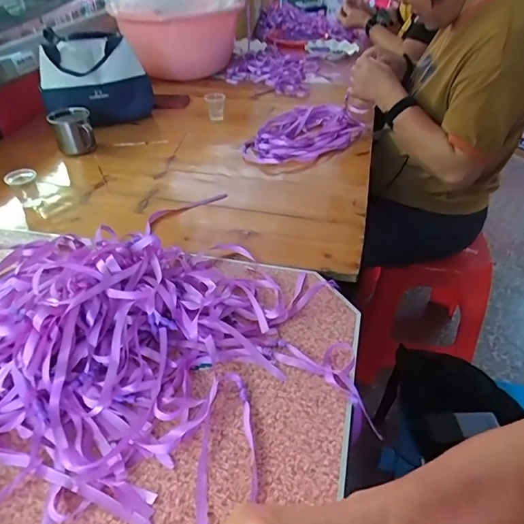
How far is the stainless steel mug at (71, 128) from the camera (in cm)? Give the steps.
Endpoints: (66, 107), (76, 156)
True size ≈ 10.9 cm
Size in pixels = √((76 − 66)² + (156 − 107)²) = 50 px
Focal length ≈ 420 px
Depth = focal length × true size ÷ size in pixels = 420 × 10.9 ÷ 50 = 91.6 cm
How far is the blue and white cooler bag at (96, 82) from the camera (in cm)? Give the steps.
Endpoints: (39, 79), (150, 79)
True size ≈ 27.6 cm
Size in pixels = 150 − 39 = 111 px
Depth = focal length × true size ÷ size in pixels = 420 × 27.6 ÷ 111 = 104.4 cm
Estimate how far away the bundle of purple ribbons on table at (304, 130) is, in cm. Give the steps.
Endpoints: (245, 142), (364, 130)
True size ≈ 28.3 cm
Size in pixels = √((364 − 245)² + (142 − 130)²) = 120 px
Depth = focal length × true size ÷ size in pixels = 420 × 28.3 ÷ 120 = 99.0 cm
